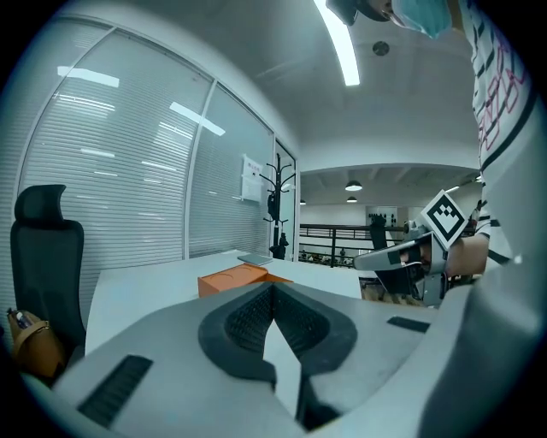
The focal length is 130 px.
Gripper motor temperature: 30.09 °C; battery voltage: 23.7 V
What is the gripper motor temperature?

The gripper motor temperature is 30.09 °C.

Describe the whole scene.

A gripper with dark, textured fingers reaches toward a white table with an orange box on it, in a bright office. Glass panels with blinds and a black chair are on the left, with a coat stand further back. On the right, a person in a patterned white top and a face mask is close to the camera, near a black and white square marker.

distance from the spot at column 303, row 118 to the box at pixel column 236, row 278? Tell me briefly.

They're about 3.606 m apart.

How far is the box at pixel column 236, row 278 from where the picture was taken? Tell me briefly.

0.455 m, roughly.

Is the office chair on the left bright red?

No, it's black.

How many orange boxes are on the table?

One.

